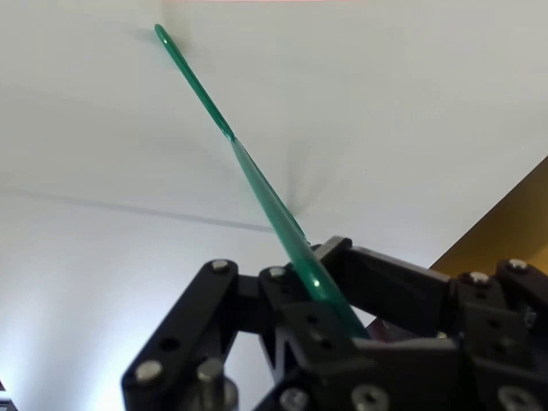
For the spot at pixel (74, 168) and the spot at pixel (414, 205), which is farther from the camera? The spot at pixel (414, 205)
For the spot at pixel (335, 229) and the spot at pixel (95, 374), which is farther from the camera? The spot at pixel (95, 374)
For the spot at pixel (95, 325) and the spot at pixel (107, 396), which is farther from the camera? The spot at pixel (107, 396)
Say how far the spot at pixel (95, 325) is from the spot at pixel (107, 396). 43.5 cm
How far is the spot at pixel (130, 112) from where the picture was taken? 38.8 cm
